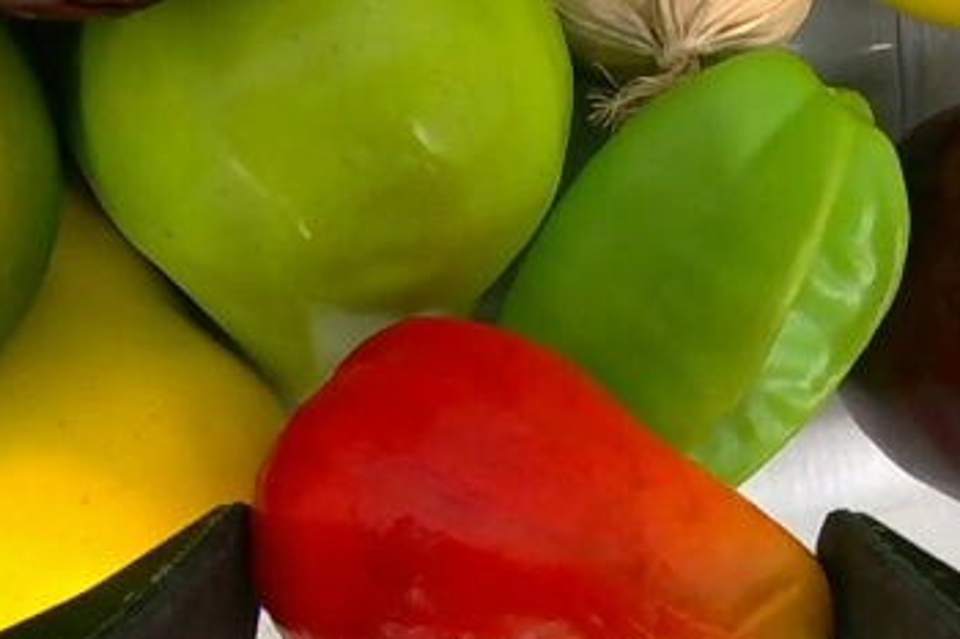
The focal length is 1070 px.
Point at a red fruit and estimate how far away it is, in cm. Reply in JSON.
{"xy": [486, 558], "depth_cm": 12.2}
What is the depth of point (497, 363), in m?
0.14
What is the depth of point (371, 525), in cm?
12.6
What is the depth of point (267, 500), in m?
0.14
